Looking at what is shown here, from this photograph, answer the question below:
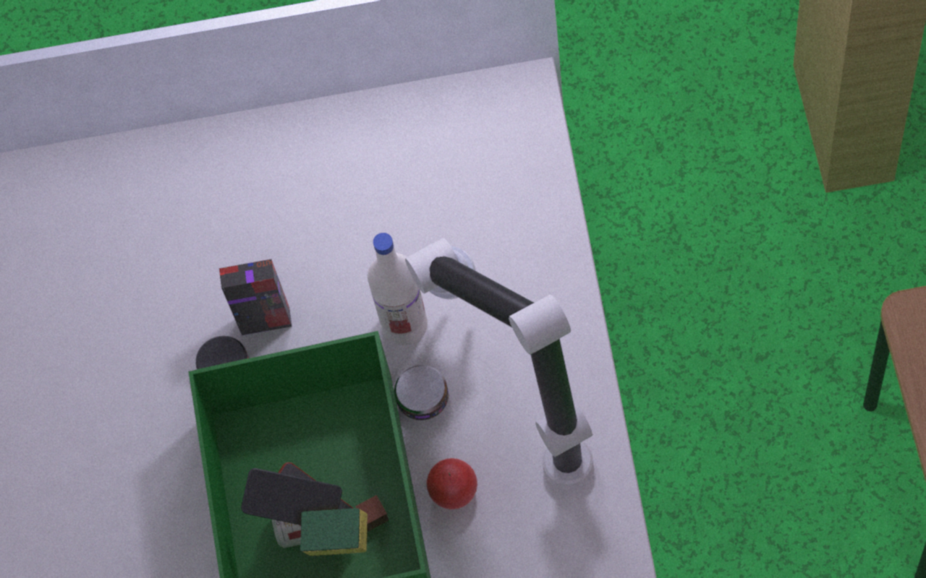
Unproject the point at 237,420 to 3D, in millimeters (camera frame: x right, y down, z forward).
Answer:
(-363, 211, 3492)

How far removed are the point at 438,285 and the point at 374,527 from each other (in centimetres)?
44.4

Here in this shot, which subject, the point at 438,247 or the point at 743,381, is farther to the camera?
the point at 743,381

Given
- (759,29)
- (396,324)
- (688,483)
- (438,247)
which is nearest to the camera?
(438,247)

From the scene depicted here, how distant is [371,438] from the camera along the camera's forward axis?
11.344 feet

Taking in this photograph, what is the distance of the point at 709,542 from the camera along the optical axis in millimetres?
4182

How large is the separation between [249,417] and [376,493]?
0.817ft

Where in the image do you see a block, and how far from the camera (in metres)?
(373, 512), 3.369 metres

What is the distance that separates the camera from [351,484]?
3.427 m

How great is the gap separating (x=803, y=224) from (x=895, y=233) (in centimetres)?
18.6

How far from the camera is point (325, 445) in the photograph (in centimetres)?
346.0

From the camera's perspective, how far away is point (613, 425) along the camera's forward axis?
3435 millimetres

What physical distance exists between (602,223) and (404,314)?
1.152 metres

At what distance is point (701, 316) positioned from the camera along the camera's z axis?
438.9 centimetres

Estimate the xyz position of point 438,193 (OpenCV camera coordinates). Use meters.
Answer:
(-0.042, -0.161, 3.643)

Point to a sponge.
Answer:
[333, 532]

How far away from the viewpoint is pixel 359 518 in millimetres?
3222

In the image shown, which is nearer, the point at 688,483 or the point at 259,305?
the point at 259,305

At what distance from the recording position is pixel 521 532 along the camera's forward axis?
11.062ft
